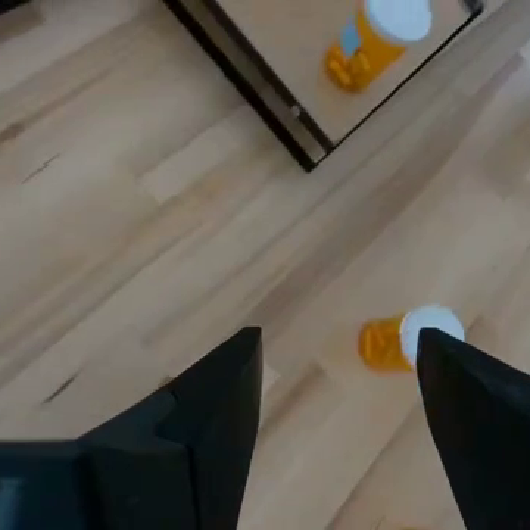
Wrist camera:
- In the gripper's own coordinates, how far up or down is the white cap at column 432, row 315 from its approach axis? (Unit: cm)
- The up/down move of the end effector in its own frame that lines it up with the white cap at column 432, row 315 is 7.5 cm down.
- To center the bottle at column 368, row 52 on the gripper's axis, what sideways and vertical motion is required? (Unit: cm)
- In the tool frame, pointing the fingers straight at the bottle at column 368, row 52 calls for a shift of 3.1 cm right and 8.2 cm up.
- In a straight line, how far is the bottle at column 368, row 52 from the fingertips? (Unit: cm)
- The distance from the fingertips to the bottle at column 368, row 52 is 24.8 cm.
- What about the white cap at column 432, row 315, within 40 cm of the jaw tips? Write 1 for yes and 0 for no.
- 1
